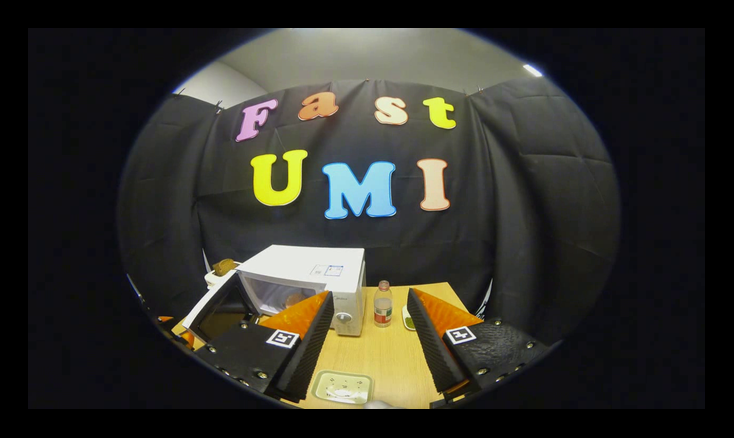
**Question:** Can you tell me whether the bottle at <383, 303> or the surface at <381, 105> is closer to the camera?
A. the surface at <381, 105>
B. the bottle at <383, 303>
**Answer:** B. the bottle at <383, 303>

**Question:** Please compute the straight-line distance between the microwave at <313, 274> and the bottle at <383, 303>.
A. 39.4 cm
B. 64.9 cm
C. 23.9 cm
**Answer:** C. 23.9 cm

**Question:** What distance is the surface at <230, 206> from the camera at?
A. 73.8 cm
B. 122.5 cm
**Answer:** A. 73.8 cm

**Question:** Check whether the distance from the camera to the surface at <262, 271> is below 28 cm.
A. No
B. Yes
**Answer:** A. No

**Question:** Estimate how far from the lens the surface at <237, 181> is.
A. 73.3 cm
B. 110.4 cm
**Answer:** A. 73.3 cm

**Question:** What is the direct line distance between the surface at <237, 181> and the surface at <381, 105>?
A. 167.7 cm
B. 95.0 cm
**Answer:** B. 95.0 cm

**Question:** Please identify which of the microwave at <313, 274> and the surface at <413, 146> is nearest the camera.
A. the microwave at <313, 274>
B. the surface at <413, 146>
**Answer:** A. the microwave at <313, 274>

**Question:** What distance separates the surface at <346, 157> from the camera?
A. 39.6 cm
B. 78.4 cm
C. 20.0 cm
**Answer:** B. 78.4 cm

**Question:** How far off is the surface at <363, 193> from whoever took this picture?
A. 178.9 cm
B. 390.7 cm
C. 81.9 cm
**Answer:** C. 81.9 cm

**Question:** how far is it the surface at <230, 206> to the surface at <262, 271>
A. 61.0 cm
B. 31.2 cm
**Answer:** A. 61.0 cm

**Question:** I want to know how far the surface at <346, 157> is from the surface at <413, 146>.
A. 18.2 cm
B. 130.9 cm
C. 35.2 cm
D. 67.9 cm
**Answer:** C. 35.2 cm

